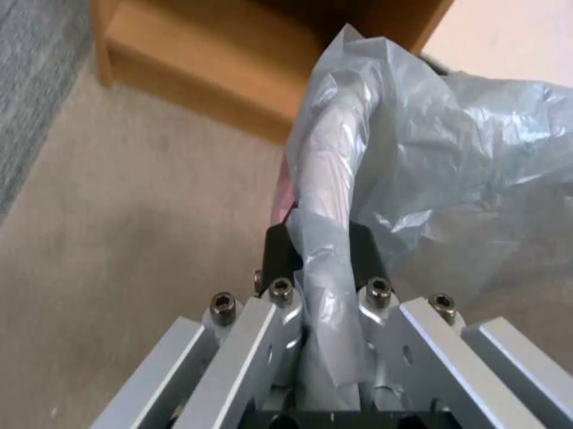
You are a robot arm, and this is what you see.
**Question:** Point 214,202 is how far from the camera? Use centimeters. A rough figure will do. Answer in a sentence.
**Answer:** The estimated depth of point 214,202 from the camera is 42 cm.

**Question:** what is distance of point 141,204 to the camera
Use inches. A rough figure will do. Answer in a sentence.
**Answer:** In this image, the depth of point 141,204 is roughly 15 in.

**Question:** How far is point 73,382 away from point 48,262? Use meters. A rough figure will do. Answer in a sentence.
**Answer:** The estimated distance from point 48,262 to point 73,382 is 0.10 m.

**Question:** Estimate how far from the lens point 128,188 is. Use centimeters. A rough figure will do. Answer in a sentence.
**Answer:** Point 128,188 has a depth from the camera of 38 cm.

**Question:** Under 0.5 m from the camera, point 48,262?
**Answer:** Yes.

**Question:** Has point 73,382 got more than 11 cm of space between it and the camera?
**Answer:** Yes.

